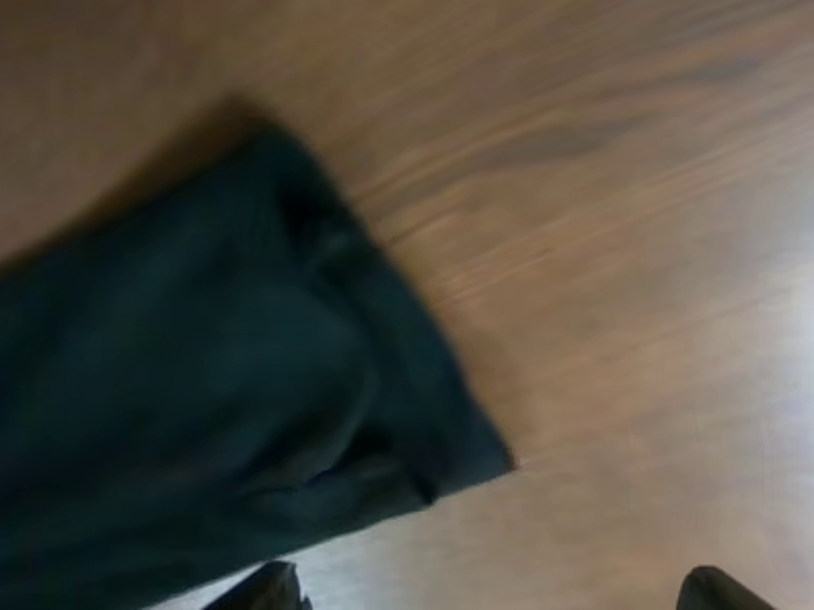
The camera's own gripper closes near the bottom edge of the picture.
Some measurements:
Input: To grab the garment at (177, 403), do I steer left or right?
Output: left
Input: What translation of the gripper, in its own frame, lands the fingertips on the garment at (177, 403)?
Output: left by 0.132 m / down by 0.064 m / forward by 0.172 m
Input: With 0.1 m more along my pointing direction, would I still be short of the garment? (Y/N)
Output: Y
